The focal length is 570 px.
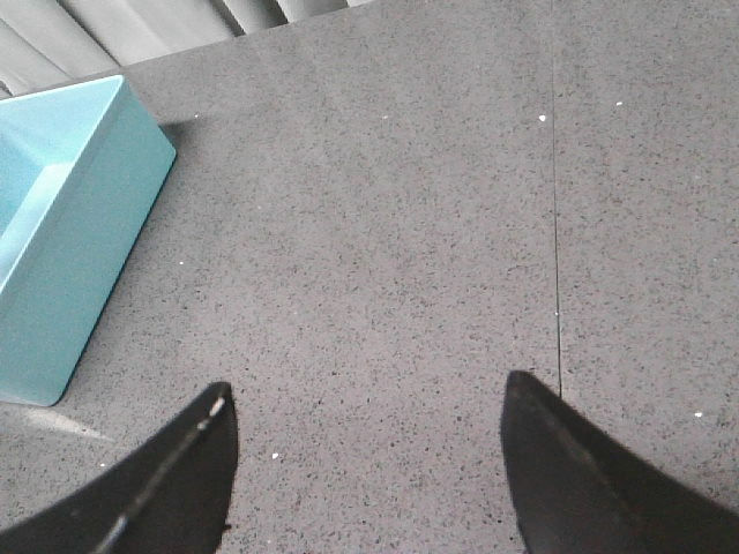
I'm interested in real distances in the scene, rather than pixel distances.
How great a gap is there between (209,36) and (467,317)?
55.3 cm

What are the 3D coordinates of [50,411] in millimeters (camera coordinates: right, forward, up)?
(-278, 505, -130)

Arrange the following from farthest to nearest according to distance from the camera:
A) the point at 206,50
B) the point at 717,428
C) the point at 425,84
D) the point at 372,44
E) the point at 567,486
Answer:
1. the point at 206,50
2. the point at 372,44
3. the point at 425,84
4. the point at 717,428
5. the point at 567,486

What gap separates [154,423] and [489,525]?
272 millimetres

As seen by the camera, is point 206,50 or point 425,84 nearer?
point 425,84

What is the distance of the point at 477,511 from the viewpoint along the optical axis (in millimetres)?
335

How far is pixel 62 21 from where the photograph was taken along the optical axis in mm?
743

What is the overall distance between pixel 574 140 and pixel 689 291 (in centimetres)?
15.3

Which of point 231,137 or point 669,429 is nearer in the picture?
point 669,429

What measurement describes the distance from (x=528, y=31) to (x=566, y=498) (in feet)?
1.754

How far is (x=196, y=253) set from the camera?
544 millimetres

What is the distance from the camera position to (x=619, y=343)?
0.356 meters

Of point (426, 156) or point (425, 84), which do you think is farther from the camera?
point (425, 84)

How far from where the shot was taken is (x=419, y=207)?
0.474m

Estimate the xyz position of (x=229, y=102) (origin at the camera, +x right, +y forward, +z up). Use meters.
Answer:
(-0.159, 0.663, 0.187)

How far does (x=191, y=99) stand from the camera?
2.280ft

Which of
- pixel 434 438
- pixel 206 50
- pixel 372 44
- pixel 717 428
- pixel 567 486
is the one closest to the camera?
pixel 567 486

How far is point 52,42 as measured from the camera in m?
0.772

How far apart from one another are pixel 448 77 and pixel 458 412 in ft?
1.073

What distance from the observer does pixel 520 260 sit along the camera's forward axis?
0.412 m

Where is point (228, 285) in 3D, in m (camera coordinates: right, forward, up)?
(-0.123, 0.507, -0.020)

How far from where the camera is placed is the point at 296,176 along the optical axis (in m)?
0.552

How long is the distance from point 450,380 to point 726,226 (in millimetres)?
203
